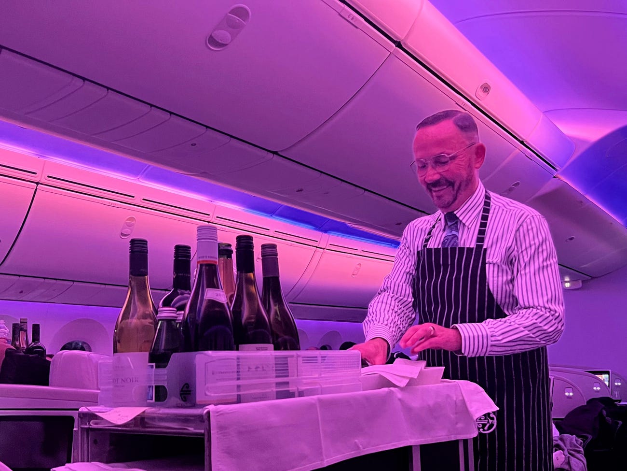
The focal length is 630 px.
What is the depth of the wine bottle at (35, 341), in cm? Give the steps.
Opposite edges: (35, 323), (35, 355)
Actual size ≈ 26.8 cm
Size in pixels = 355 - 323 = 32 px
Depth = focal length · actual size / size in pixels = 630 · 26.8 / 32 = 527.6 cm
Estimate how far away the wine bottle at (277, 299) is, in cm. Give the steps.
Opposite edges: (262, 244), (288, 350)
Actual size ≈ 25.4 cm
Size in pixels = √((288 - 262)² + (350 - 244)²) = 109 px
Depth = focal length · actual size / size in pixels = 630 · 25.4 / 109 = 146.8 cm
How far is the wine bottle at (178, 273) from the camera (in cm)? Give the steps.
Opposite edges: (188, 245), (172, 306)
Actual size ≈ 14.2 cm
Size in pixels = √((188 - 172)² + (306 - 245)²) = 63 px
Depth = focal length · actual size / size in pixels = 630 · 14.2 / 63 = 142.0 cm
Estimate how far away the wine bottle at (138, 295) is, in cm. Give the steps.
Opposite edges: (145, 239), (126, 353)
Actual size ≈ 26.1 cm
Size in pixels = √((145 - 126)² + (353 - 239)²) = 116 px
Depth = focal length · actual size / size in pixels = 630 · 26.1 / 116 = 141.8 cm
